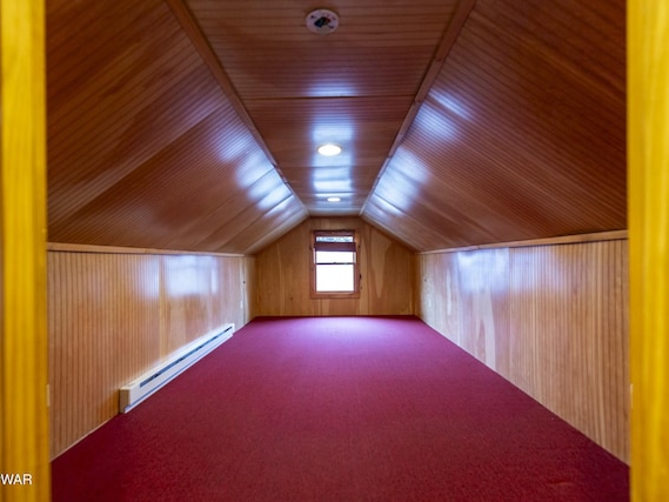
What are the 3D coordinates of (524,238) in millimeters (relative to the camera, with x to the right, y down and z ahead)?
(1538, -105, 3095)

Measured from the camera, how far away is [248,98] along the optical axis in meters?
2.09

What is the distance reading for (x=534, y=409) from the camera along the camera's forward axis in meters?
2.86

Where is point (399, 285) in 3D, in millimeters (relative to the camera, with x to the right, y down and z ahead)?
(1292, 687, 7600)

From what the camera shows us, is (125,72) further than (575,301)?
No

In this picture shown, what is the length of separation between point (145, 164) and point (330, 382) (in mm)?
2455

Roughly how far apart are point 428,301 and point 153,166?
5337 mm

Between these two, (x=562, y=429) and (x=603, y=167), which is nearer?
(x=603, y=167)

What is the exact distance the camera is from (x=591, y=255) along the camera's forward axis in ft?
7.71

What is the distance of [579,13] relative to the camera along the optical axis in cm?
120

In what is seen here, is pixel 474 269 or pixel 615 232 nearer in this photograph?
pixel 615 232

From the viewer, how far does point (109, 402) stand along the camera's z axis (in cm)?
267

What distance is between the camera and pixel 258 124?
97.3 inches

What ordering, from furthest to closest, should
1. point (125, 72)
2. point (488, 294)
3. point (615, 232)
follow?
point (488, 294), point (615, 232), point (125, 72)

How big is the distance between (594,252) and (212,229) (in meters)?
3.48

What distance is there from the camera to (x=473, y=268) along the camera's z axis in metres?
4.41

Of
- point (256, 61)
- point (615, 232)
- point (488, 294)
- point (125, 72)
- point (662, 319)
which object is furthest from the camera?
point (488, 294)

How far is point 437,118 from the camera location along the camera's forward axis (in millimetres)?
2241

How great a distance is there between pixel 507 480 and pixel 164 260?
3.26 meters

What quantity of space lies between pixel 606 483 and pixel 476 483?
2.09ft

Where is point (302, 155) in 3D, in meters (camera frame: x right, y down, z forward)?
(-0.28, -0.82, 3.22)

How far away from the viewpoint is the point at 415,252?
24.1ft

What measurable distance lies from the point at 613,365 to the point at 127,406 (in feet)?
10.7
